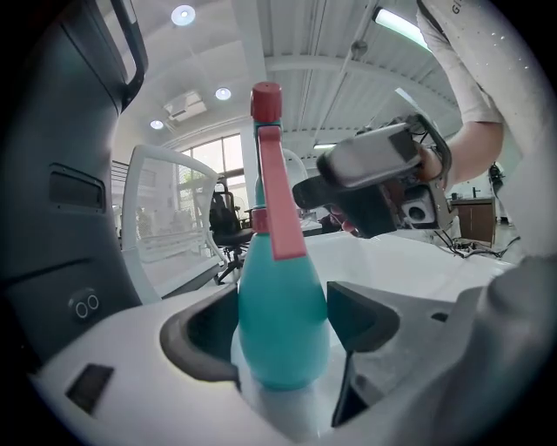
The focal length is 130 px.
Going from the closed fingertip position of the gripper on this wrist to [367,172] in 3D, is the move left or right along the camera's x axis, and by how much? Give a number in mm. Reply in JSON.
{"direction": "right", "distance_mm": 34}

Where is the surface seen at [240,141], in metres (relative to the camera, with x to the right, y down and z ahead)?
(-1.526, -3.038, 4.429)

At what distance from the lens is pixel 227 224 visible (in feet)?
4.975

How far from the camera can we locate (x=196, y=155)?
14.944 feet

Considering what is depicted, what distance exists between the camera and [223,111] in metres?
3.623

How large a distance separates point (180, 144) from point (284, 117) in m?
4.654

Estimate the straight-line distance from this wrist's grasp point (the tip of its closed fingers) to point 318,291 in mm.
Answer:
27

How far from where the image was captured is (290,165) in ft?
15.434

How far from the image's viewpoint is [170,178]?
37.2cm

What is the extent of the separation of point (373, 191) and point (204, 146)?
6283mm

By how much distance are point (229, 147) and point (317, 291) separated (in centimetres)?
581.5

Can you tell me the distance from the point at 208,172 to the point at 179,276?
18.20 inches

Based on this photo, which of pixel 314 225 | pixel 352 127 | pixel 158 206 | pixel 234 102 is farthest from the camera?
pixel 234 102

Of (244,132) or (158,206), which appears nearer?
(158,206)

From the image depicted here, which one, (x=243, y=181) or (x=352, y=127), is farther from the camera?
(x=243, y=181)

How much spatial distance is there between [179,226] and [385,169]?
61.9 cm

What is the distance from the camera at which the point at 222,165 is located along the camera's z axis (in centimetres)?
469.0

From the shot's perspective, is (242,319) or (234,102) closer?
(242,319)

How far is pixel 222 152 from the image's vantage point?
462.3cm

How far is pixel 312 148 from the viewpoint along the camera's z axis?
3775mm

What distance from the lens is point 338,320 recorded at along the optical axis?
0.084m

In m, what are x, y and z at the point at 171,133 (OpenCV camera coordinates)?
(-4.250, -3.430, 3.670)

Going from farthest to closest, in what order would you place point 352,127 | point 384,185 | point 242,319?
point 352,127 → point 384,185 → point 242,319

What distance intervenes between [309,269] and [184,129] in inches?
244.66

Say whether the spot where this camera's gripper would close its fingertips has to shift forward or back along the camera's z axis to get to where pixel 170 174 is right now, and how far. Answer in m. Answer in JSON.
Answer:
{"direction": "forward", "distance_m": 0.258}

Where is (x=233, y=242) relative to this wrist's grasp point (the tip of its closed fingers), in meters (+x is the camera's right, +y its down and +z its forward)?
(-0.453, 0.146, 1.081)

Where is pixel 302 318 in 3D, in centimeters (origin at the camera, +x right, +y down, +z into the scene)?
(1.6, 7.2, 8.4)
